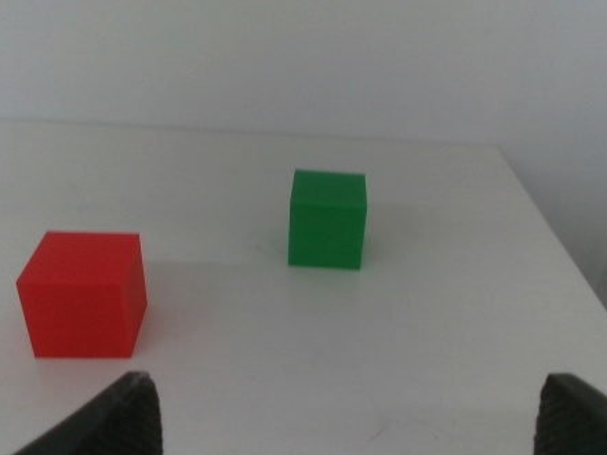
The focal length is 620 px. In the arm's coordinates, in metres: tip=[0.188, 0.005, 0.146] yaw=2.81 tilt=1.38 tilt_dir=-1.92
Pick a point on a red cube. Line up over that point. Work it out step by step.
Red cube: pixel (82, 292)
Spot straight below the gripper: below the picture
Gap right in the picture ≈ -0.120 m
Gap up in the picture ≈ 0.177 m
Picture right, in the arm's axes = (cos(yaw), sin(yaw)) = (cos(2.81), sin(2.81)) = (-0.946, 0.326)
Picture up, in the arm's axes = (-sin(yaw), cos(yaw)) = (-0.326, -0.946)
Move = gap right * picture right + gap up * picture up = -0.120 * (-0.946, 0.326) + 0.177 * (-0.326, -0.946) = (0.056, -0.207) m
New position = tip + move = (0.188, 0.005) + (0.056, -0.207) = (0.244, -0.202) m
Distance to move = sqrt(0.056^2 + (-0.207)^2) = 0.214 m
Lined up before the move (within 0.02 m)? 0.214 >= 0.02, so no
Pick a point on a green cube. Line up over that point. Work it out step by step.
Green cube: pixel (329, 218)
Spot straight below the gripper: below the picture
Gap right in the picture ≈ 0.008 m
Gap up in the picture ≈ 0.282 m
Picture right, in the arm's axes = (cos(yaw), sin(yaw)) = (cos(2.81), sin(2.81)) = (-0.946, 0.326)
Picture up, in the arm's axes = (-sin(yaw), cos(yaw)) = (-0.326, -0.946)
Move = gap right * picture right + gap up * picture up = 0.008 * (-0.946, 0.326) + 0.282 * (-0.326, -0.946) = (-0.100, -0.264) m
New position = tip + move = (0.188, 0.005) + (-0.100, -0.264) = (0.088, -0.259) m
Distance to move = sqrt((-0.100)^2 + (-0.264)^2) = 0.282 m
Lined up before the move (within 0.02 m)? 0.282 >= 0.02, so no
